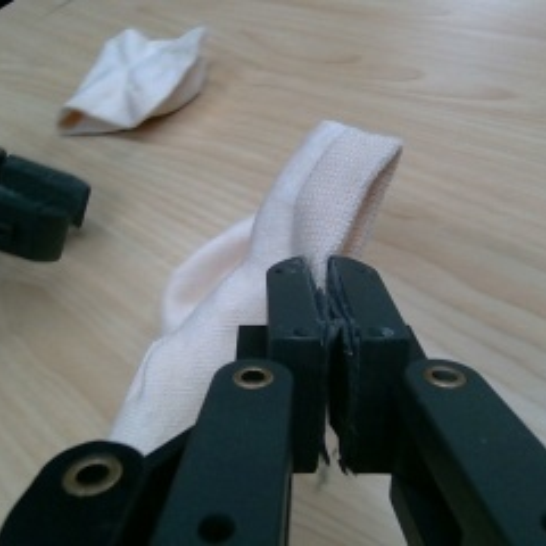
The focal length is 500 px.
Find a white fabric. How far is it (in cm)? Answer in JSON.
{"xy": [144, 80], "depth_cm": 28.3}
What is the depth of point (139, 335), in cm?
20.4
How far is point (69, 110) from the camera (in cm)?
29.6
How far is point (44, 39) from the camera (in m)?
0.40
